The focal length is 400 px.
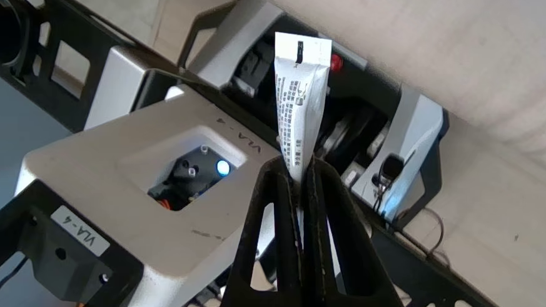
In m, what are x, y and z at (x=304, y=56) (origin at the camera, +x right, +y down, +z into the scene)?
(0.008, -0.026, 0.110)

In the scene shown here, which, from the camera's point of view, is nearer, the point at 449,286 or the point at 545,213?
the point at 449,286

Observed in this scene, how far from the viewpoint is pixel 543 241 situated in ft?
2.930

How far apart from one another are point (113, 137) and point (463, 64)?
0.870ft

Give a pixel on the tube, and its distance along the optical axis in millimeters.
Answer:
[301, 100], 111 millimeters

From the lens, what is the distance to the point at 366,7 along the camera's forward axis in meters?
0.216

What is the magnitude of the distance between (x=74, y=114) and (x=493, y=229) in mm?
908

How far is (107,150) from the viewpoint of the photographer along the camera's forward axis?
0.316 metres

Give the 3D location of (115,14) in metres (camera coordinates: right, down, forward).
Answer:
(-0.531, -0.467, 1.359)

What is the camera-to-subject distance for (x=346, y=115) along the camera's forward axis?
86.0 centimetres

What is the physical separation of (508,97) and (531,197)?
82.0cm

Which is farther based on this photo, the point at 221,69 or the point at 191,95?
the point at 221,69

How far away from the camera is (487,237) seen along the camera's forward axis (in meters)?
0.945

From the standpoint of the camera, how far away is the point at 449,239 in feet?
3.242

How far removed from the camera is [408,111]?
0.762 m

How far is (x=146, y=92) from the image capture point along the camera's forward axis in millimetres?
503

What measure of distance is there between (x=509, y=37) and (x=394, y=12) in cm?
5.5

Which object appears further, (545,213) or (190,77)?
(545,213)
